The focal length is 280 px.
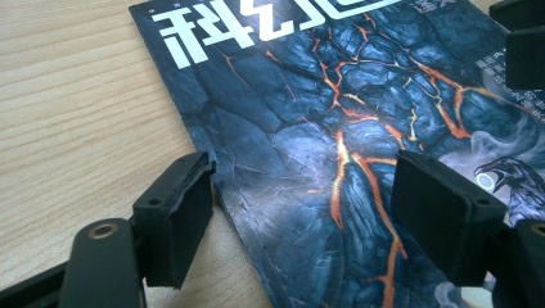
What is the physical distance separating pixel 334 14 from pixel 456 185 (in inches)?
4.79

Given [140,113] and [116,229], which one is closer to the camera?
[116,229]

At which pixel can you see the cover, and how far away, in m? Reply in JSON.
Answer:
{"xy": [334, 116], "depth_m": 0.122}

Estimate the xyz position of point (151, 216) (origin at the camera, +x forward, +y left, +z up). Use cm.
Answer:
(6.1, 2.7, -1.4)

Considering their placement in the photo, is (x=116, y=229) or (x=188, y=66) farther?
(x=188, y=66)

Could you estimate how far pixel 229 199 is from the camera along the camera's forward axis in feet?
0.333

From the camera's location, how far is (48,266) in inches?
3.62

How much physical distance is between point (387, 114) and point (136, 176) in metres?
0.109

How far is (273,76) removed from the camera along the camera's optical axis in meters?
0.130

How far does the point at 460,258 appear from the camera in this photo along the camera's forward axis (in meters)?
0.065

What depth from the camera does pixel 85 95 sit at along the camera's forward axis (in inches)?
4.91

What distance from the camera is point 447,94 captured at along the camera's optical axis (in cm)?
13.5

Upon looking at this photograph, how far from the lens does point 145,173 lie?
110mm

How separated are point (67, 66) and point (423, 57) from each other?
0.582 ft

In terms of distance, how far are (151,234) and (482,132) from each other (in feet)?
0.462

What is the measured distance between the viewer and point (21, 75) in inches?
4.97

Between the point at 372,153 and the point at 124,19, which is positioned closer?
the point at 372,153

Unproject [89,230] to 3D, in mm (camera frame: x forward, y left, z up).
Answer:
(61, 40, -17)
